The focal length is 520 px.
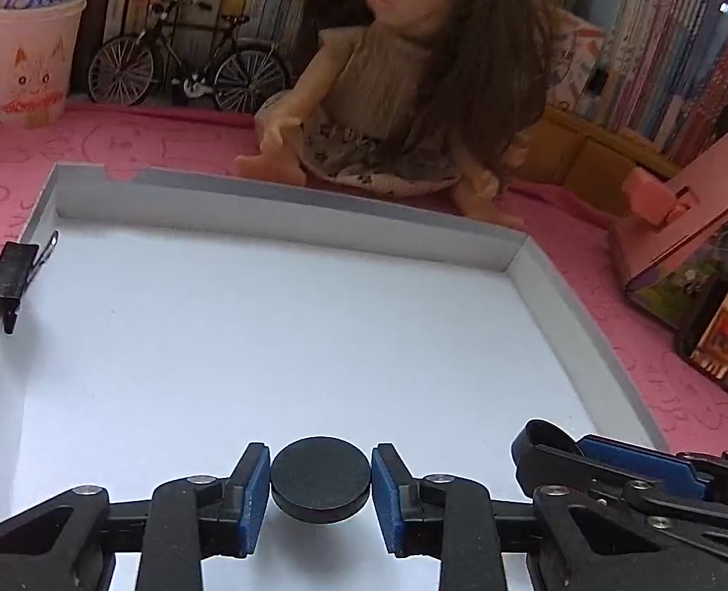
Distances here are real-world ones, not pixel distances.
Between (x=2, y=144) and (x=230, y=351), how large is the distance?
0.790ft

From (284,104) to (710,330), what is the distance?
0.382 m

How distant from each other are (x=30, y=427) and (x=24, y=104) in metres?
0.265

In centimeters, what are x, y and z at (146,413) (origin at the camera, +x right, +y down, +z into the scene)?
(-8.2, 4.4, 18.3)

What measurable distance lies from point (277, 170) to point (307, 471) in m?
0.229

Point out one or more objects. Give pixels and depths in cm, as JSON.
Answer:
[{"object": "black binder clip", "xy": [12, 277], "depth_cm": 16.5}, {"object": "flat black round lid", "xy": [321, 479], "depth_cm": 15.4}, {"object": "doll", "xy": [405, 69], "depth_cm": 35.0}, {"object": "white shallow box tray", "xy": [258, 322], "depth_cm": 24.3}, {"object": "toy bicycle", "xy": [187, 69], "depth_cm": 39.2}]

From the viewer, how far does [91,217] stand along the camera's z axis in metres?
0.251

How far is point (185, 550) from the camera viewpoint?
0.071 metres

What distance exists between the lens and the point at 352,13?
0.346m

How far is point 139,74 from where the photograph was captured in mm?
371

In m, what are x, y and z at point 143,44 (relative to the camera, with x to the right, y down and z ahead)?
(-0.172, -0.205, 0.360)

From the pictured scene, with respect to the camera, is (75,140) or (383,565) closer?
(383,565)

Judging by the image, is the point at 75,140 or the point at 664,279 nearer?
the point at 75,140

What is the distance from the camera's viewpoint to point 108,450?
16.5 cm

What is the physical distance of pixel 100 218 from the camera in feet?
0.832

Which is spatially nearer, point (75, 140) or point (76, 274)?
point (76, 274)

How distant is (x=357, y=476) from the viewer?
0.511ft

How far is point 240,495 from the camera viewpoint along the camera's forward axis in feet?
0.336
